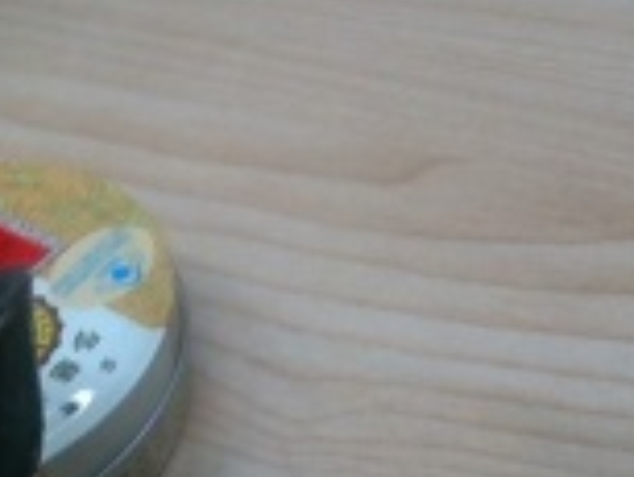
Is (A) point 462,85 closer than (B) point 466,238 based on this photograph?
No

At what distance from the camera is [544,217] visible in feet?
0.596

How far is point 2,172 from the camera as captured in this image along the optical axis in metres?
0.156

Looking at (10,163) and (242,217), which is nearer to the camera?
(10,163)

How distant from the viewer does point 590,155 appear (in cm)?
19.6

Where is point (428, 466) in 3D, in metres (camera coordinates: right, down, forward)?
(0.017, 0.036, 0.140)

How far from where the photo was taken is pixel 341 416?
146 mm

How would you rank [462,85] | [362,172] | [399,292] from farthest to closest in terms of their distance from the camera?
[462,85]
[362,172]
[399,292]

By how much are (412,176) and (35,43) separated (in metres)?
0.106

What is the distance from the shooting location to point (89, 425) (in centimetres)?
11.7

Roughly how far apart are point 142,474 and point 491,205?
0.299 ft

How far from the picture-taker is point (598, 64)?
222mm

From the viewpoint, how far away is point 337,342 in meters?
0.158

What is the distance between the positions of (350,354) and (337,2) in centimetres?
12.1

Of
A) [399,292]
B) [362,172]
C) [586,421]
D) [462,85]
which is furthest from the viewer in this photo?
[462,85]

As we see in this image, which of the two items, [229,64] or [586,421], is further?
[229,64]

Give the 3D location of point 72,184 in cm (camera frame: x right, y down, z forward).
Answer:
(-4.2, -0.9, 15.3)

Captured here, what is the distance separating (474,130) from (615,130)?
3.1 centimetres

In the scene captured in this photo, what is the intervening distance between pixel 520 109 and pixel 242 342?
0.091 metres

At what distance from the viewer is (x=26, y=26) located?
23.7 centimetres

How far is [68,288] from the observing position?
135 millimetres

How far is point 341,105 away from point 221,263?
0.057m

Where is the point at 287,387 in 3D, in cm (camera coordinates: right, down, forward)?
(-0.5, 2.5, 15.1)
